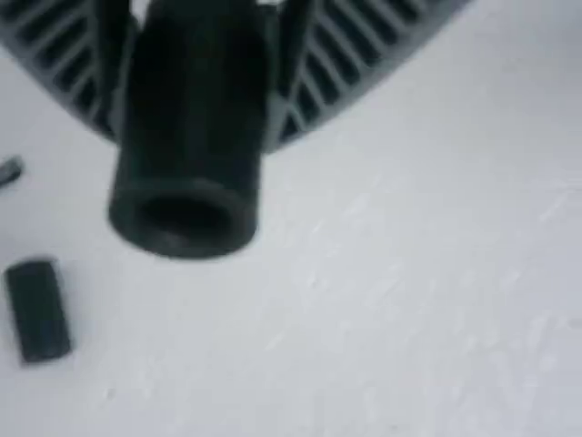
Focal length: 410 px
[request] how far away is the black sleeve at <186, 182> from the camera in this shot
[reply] ~5.1 centimetres.
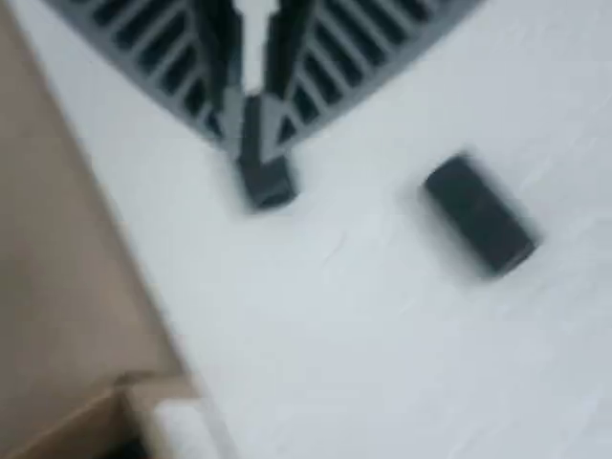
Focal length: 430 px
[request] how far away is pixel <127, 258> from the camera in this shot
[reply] ~25.9 centimetres.
